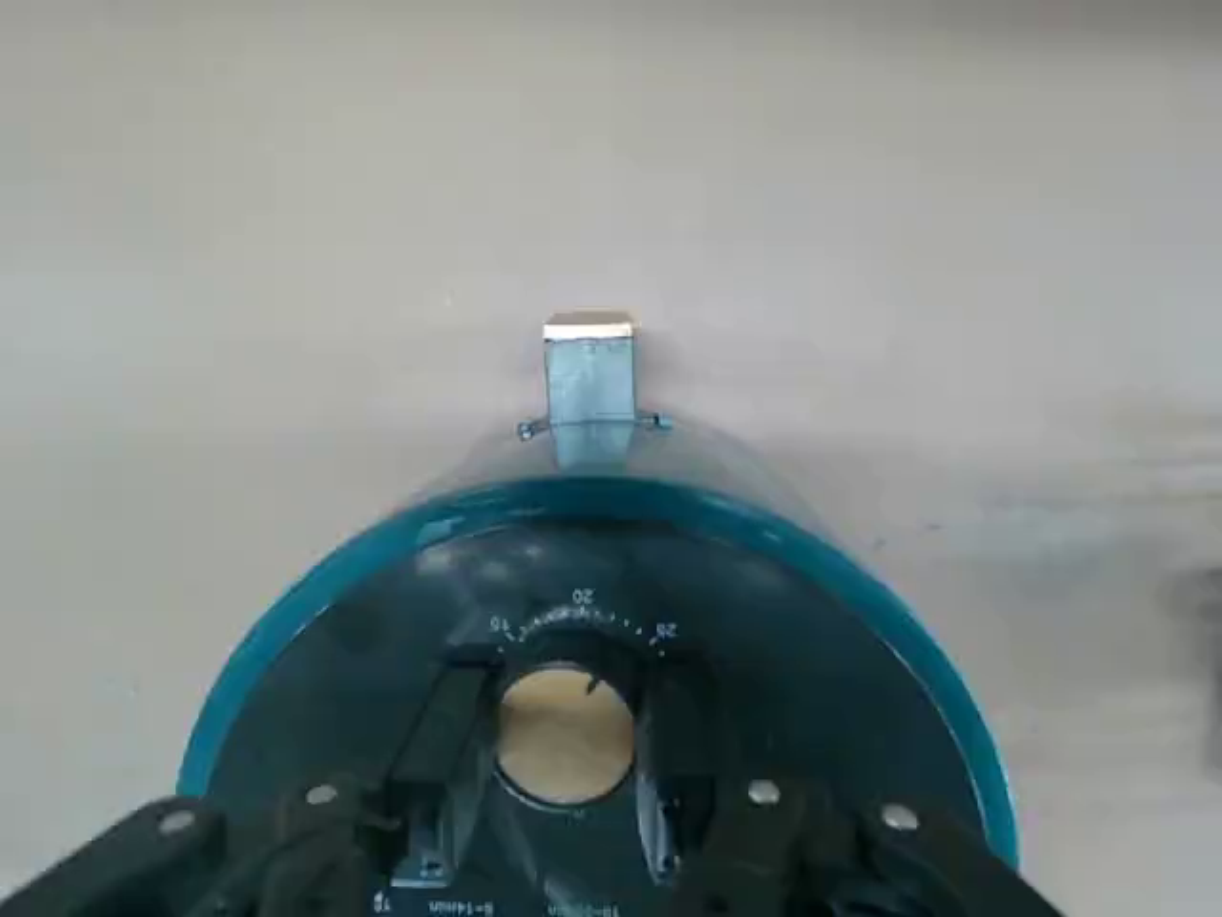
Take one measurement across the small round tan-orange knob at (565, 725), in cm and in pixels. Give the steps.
Physical span ≈ 3.0 cm
Opposite edges: (565, 665), (565, 803)
Span in pixels = 803 - 665 = 138 px
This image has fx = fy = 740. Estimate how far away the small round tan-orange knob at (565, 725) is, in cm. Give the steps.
Distance = focal length * physical span / span in pixels = 740 * 3.0 / 138 = 16.1 cm
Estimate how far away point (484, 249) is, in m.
0.418
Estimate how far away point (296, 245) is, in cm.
42.1
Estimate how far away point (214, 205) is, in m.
0.420
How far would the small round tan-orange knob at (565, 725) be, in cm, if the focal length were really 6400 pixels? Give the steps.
Distance = focal length * physical span / span in pixels = 6400 * 3.0 / 138 = 139.1 cm
